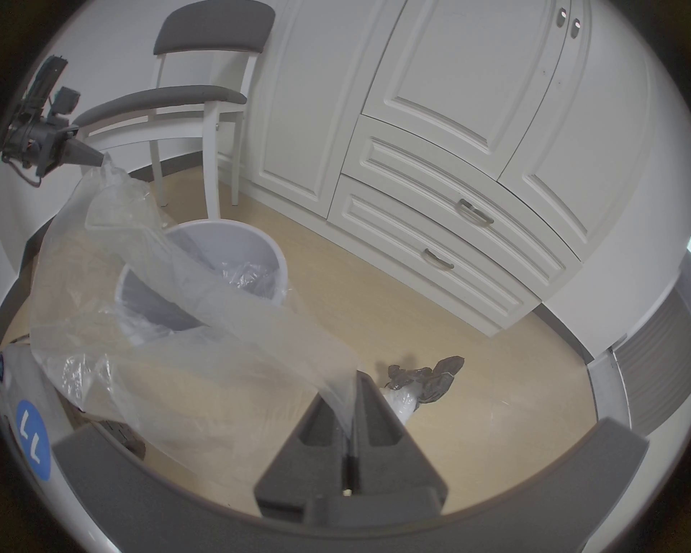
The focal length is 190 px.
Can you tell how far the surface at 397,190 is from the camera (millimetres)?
494 millimeters.
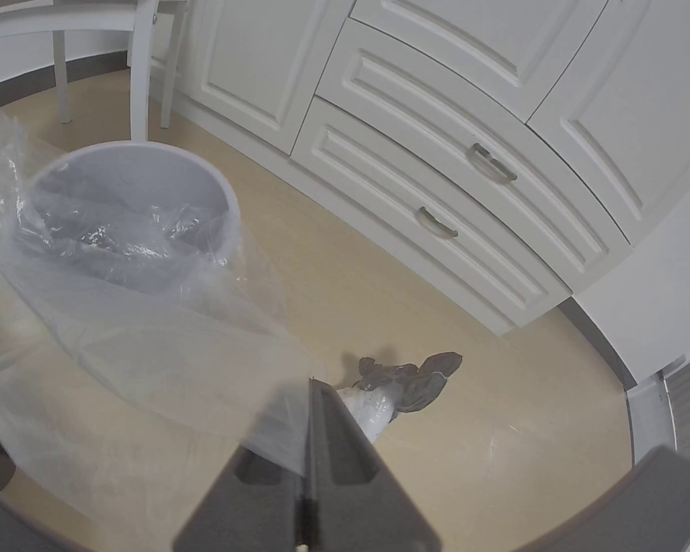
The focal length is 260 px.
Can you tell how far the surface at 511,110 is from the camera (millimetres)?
394 millimeters.
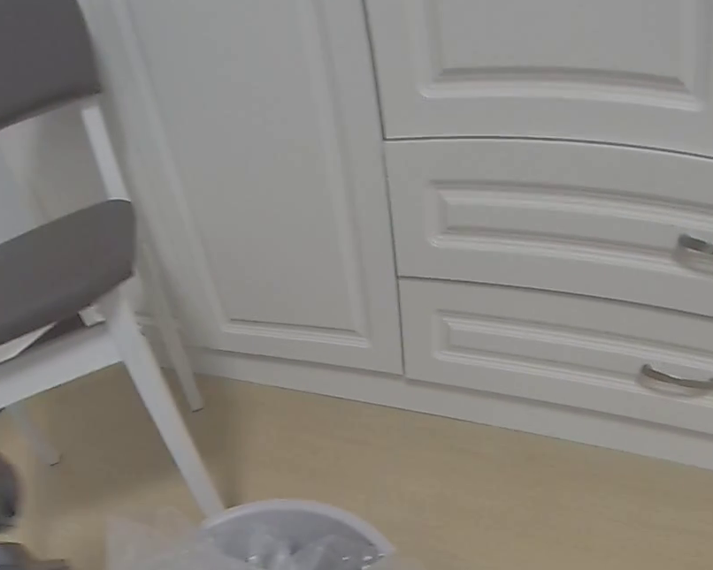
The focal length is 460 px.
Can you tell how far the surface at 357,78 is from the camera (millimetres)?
558 millimeters.
